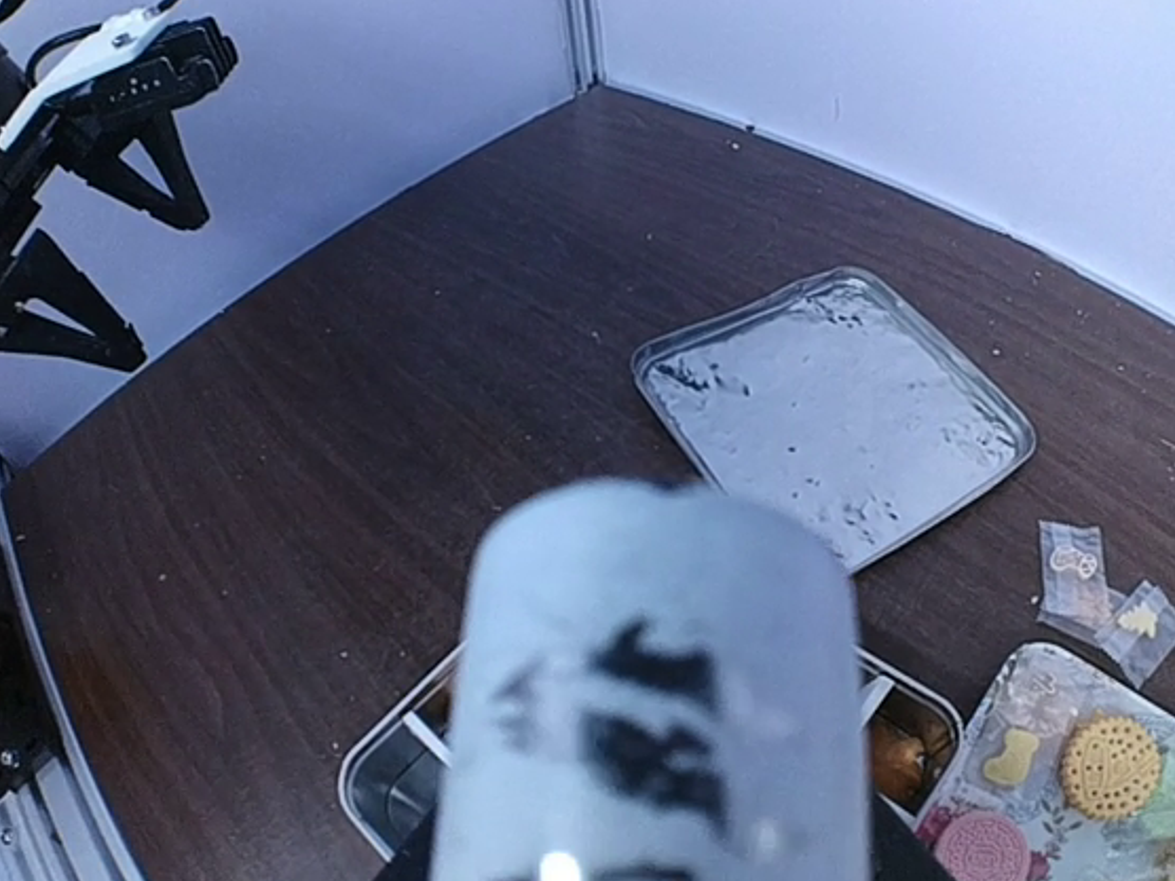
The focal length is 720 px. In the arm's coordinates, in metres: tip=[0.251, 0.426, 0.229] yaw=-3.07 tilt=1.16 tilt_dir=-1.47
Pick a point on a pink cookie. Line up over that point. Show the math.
Pink cookie: at (983, 848)
Where the gripper would land: (660, 792)
Error right in the image ≈ 0.123 m
Error up in the image ≈ 0.004 m
Image right, in the arm's axes = (cos(yaw), sin(yaw)) = (cos(-3.07), sin(-3.07)) = (-0.997, -0.072)
Image up, in the arm's axes = (-sin(yaw), cos(yaw)) = (0.072, -0.997)
Move = error right × image right + error up × image up = 0.123 × (-0.997, -0.072) + 0.004 × (0.072, -0.997) = (-0.122, -0.013) m
New position = tip + move = (0.251, 0.426) + (-0.122, -0.013) = (0.129, 0.413) m
Distance to move = √((-0.122)² + (-0.013)²) = 0.123 m
Already lined up (within 0.02 m)? 0.123 ≥ 0.02, so no
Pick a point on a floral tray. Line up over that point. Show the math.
Floral tray: at (1152, 858)
Where the gripper would land: (660, 792)
Error right in the image ≈ 0.207 m
Error up in the image ≈ -0.021 m
Image right, in the arm's axes = (cos(yaw), sin(yaw)) = (cos(-3.07), sin(-3.07)) = (-0.997, -0.072)
Image up, in the arm's axes = (-sin(yaw), cos(yaw)) = (0.072, -0.997)
Move = error right × image right + error up × image up = 0.207 × (-0.997, -0.072) + (-0.021) × (0.072, -0.997) = (-0.208, 0.006) m
New position = tip + move = (0.251, 0.426) + (-0.208, 0.006) = (0.043, 0.432) m
Distance to move = √((-0.208)² + 0.006²) = 0.208 m
Already lined up (within 0.02 m)? 0.208 ≥ 0.02, so no
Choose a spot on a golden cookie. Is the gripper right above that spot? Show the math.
Golden cookie: at (1110, 763)
Where the gripper would land: (660, 792)
Error right in the image ≈ 0.186 m
Error up in the image ≈ 0.028 m
Image right, in the arm's axes = (cos(yaw), sin(yaw)) = (cos(-3.07), sin(-3.07)) = (-0.997, -0.072)
Image up, in the arm's axes = (-sin(yaw), cos(yaw)) = (0.072, -0.997)
Move = error right × image right + error up × image up = 0.186 × (-0.997, -0.072) + 0.028 × (0.072, -0.997) = (-0.183, -0.041) m
New position = tip + move = (0.251, 0.426) + (-0.183, -0.041) = (0.068, 0.385) m
Distance to move = √((-0.183)² + (-0.041)²) = 0.188 m
Lined up (within 0.02 m)? 0.188 ≥ 0.02, so no
